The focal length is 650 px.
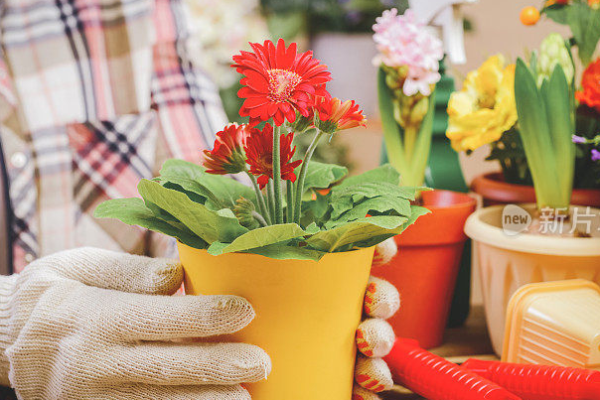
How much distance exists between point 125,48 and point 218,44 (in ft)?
2.24

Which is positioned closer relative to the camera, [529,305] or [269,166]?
[269,166]

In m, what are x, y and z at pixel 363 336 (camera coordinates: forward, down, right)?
(0.49, 0.10, 0.05)

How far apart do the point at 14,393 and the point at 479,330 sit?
500 millimetres

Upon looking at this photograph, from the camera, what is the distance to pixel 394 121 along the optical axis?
70 centimetres

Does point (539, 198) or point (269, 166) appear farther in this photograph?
point (539, 198)

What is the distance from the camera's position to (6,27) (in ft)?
3.08

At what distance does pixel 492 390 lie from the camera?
49 cm

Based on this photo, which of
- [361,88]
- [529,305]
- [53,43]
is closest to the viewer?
[529,305]

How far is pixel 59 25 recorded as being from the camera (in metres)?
0.99

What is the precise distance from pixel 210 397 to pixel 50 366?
0.14m

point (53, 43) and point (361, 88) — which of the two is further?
point (361, 88)

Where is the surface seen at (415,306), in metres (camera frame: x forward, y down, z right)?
(0.68, 0.11, 0.12)

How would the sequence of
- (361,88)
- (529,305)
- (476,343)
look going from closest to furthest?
(529,305)
(476,343)
(361,88)

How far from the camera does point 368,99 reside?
1.66m

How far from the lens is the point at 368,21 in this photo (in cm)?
167

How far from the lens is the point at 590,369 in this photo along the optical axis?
52 cm

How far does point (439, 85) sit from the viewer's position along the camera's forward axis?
0.79m

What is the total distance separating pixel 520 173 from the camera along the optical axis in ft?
2.60

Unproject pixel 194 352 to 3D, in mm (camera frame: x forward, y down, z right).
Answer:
(461, 108, -75)

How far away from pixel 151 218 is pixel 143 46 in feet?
2.03

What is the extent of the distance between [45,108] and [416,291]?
1.93 ft

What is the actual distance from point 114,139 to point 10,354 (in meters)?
0.50
